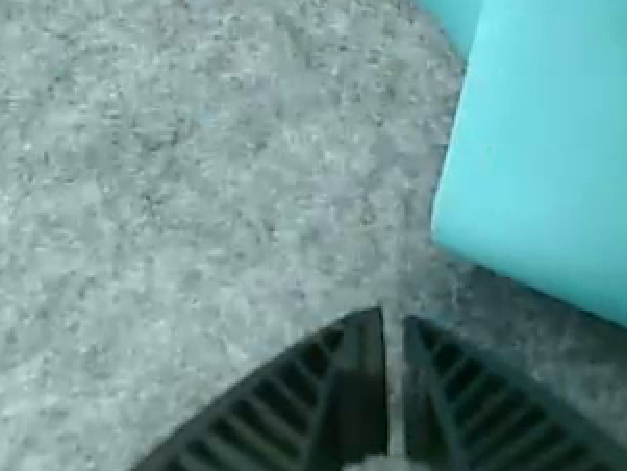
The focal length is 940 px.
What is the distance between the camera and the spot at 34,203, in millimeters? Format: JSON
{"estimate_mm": 171}
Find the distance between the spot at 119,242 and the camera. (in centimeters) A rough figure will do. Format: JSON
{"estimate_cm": 17}
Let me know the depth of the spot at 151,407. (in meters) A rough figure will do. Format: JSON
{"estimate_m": 0.16}
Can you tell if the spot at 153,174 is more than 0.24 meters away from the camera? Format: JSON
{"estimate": false}
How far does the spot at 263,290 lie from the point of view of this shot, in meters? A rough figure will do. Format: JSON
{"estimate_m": 0.16}
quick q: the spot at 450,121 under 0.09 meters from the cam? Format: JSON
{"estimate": false}
